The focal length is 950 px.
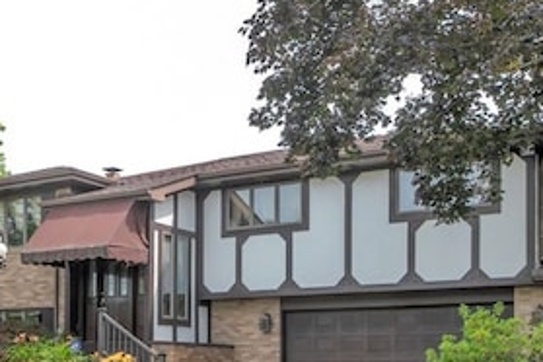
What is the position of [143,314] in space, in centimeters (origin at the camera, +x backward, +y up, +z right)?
(-2026, -286, -276)

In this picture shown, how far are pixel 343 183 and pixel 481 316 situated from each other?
9.16m

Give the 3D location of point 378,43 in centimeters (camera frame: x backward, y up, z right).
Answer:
(-1079, 155, 120)

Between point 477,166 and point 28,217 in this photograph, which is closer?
point 477,166

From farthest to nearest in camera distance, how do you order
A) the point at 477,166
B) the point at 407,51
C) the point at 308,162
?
1. the point at 477,166
2. the point at 308,162
3. the point at 407,51

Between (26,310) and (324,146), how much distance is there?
12171 millimetres

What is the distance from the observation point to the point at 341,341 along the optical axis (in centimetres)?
2027

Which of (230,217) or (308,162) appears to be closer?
(308,162)

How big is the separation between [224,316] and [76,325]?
10.9ft

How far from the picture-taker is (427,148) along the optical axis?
44.6ft

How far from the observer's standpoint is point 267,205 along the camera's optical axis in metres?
21.0

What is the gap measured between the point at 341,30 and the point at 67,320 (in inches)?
477

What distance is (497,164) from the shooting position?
1520cm

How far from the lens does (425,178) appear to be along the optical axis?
1421 centimetres

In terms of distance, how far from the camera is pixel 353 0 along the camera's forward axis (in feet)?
36.6

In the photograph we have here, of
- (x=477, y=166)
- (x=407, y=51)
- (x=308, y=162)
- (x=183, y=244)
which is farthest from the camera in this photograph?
(x=183, y=244)

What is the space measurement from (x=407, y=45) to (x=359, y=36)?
22.0 inches

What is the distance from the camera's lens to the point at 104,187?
899 inches

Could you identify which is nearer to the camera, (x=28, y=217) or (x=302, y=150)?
(x=302, y=150)

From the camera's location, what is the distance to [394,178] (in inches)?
770

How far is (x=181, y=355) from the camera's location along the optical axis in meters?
19.2

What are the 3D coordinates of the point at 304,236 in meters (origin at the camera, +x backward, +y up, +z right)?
(-20.47, -1.19, 0.70)

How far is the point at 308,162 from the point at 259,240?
798 cm
